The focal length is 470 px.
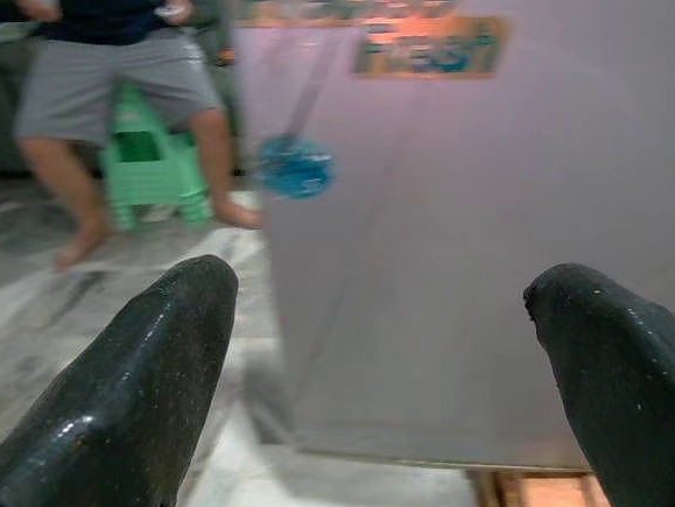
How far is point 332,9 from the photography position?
35.3 centimetres

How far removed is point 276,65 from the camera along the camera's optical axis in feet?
1.241

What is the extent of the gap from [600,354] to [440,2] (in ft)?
1.105

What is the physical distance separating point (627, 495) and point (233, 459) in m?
0.963

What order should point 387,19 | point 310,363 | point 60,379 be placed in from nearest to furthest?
point 60,379 → point 387,19 → point 310,363

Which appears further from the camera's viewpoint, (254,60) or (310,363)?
(310,363)

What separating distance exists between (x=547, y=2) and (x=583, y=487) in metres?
0.643

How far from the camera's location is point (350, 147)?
1.360 feet

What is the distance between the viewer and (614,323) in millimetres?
73

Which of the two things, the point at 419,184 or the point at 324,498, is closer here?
the point at 419,184

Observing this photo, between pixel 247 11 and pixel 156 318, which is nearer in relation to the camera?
pixel 156 318

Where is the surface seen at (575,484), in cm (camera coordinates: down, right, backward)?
(33.3, 34.2, -67.1)

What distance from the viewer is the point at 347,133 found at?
1.337 feet

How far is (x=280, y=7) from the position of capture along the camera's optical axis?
1.161 ft

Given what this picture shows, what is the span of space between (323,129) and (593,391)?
1.173 ft

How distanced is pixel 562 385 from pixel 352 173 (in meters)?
0.351

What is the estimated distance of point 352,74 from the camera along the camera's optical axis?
0.378 metres

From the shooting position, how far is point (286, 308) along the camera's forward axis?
1.754 feet

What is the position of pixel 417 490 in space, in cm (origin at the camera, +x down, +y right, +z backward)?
(43.2, 14.7, -85.6)

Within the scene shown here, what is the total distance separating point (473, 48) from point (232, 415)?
884 mm

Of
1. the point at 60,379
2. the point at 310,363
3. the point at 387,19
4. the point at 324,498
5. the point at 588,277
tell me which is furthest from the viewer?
the point at 324,498

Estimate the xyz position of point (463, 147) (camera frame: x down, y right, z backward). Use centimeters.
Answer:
(-9.1, 10.8, -40.5)

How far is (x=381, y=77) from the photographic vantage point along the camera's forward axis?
0.378m
